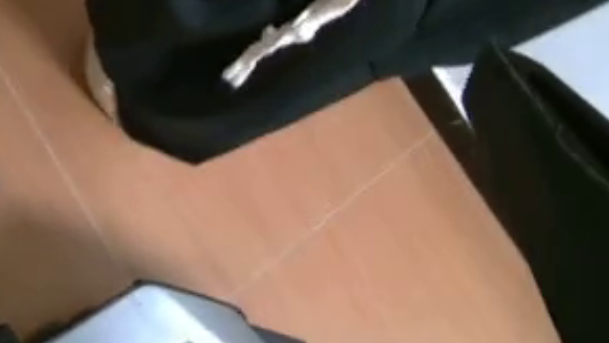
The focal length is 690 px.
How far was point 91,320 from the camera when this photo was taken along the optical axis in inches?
34.39

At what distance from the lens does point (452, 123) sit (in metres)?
1.622

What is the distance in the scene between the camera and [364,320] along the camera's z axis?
138.8 cm

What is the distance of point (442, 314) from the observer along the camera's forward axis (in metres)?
1.488

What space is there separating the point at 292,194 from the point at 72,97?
1.550 feet

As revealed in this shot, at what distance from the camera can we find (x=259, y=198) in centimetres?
134.4

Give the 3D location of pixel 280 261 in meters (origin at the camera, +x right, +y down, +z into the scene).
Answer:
(-0.049, 0.167, 1.329)

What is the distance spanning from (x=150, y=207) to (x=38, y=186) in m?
0.202

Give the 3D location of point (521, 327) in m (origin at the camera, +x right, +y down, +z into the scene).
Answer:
(0.443, 0.320, 1.589)

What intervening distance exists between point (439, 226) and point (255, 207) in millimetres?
442

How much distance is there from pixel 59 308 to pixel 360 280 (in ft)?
1.951

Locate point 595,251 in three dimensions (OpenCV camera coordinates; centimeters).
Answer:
(4.7, 1.3, 12.7)

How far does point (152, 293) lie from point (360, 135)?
2.383 feet

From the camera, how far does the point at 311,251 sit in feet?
4.513

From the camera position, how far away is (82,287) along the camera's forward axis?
1119 mm

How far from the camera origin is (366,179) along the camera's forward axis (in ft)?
4.910

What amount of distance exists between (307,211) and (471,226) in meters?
0.412

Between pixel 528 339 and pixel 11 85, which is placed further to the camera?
pixel 528 339

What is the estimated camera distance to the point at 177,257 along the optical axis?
1.220m
